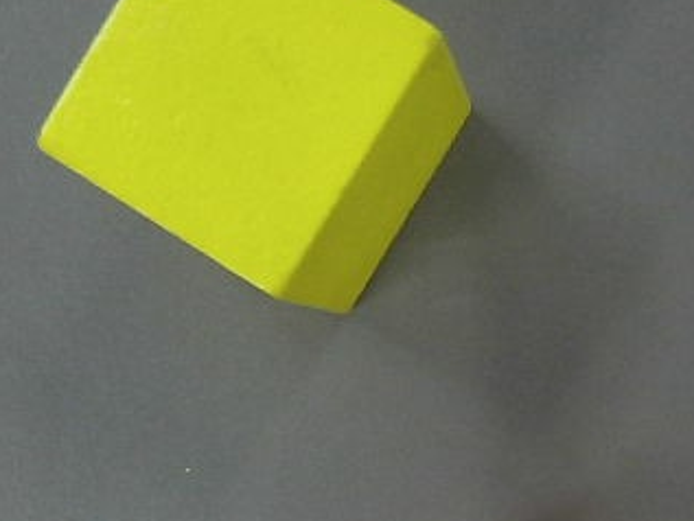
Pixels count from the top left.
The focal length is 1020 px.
(1) How far back from the lens is the point at [382, 331]?
(A) 37.4 centimetres
(B) 65.0 centimetres
(C) 12.4 centimetres
(D) 21.6 centimetres
Solution: D
(2) How far back from the lens is the point at [585, 213]?
(A) 20.8 centimetres
(B) 57.7 centimetres
(C) 34.7 centimetres
(D) 12.5 centimetres
Solution: A
(3) How far back from the lens is the point at [469, 279]?
(A) 155.1 centimetres
(B) 79.9 centimetres
(C) 21.2 centimetres
(D) 41.2 centimetres
Solution: C
(4) How far back from the lens is the point at [7, 259]?
(A) 23.6 centimetres
(B) 5.3 centimetres
(C) 49.9 centimetres
(D) 11.2 centimetres
Solution: A
